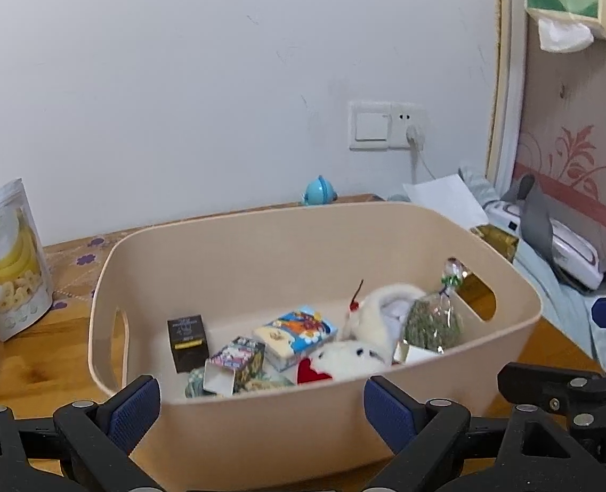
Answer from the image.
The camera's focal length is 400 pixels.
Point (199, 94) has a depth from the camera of 22.1 inches.
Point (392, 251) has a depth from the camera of 15.6 inches.
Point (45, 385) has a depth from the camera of 11.6 inches.
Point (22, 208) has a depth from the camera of 14.8 inches.
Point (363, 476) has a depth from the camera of 9.5 inches.
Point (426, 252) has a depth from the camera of 15.0 inches.
